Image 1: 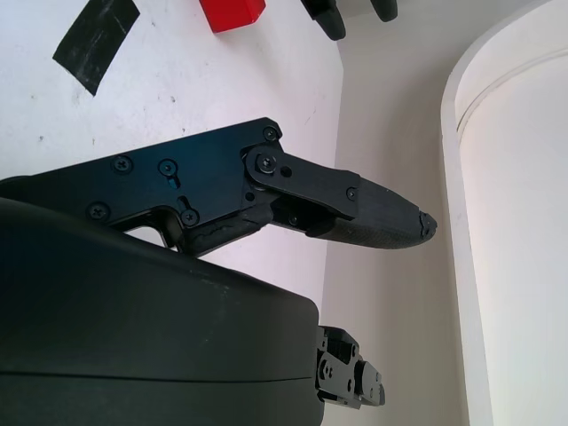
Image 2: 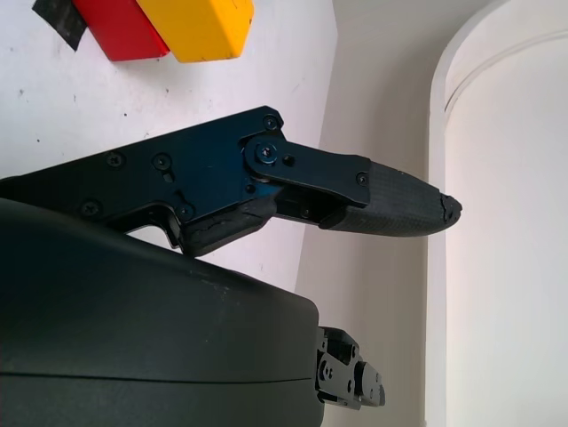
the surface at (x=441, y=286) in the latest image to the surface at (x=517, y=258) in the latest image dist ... 0.208 m
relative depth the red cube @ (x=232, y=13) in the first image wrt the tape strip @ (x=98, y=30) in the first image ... 0.107 m
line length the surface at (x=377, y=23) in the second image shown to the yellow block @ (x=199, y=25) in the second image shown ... 0.826 m
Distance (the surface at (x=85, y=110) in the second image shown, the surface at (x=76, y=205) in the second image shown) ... 0.185 m
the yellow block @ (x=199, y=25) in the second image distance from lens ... 0.196 m
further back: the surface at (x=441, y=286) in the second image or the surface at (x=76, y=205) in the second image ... the surface at (x=441, y=286) in the second image
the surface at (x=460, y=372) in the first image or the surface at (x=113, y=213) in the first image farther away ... the surface at (x=460, y=372) in the first image
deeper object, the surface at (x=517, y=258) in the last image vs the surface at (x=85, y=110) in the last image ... the surface at (x=517, y=258) in the last image
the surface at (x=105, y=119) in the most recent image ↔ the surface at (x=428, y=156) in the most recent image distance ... 0.497 m
